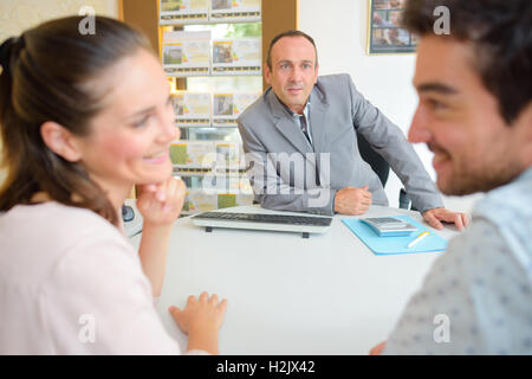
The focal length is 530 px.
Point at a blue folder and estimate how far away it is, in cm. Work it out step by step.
Location: (396, 241)
Opposite edges: (342, 222), (446, 245)
Size in the image = √((446 - 342)² + (245 - 222)²) = 107 px
True size ≈ 30.0 cm
Distance from the camera = focal length × true size / size in the image = 530 × 30.0 / 107 = 148.6 cm
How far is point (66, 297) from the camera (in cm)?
89.8
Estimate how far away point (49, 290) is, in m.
0.90
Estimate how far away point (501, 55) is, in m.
0.89
